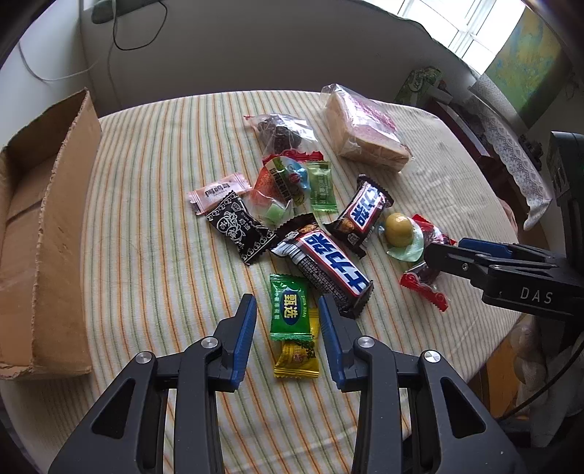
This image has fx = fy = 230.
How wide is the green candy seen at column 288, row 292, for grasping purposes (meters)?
0.021 meters
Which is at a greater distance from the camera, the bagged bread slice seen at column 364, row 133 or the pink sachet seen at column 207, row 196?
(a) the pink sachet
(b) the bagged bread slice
(b)
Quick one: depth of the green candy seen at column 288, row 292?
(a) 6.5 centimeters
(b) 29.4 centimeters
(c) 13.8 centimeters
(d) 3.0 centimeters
(c)
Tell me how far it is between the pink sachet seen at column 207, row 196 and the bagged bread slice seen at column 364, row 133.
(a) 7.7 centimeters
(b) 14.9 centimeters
(b)
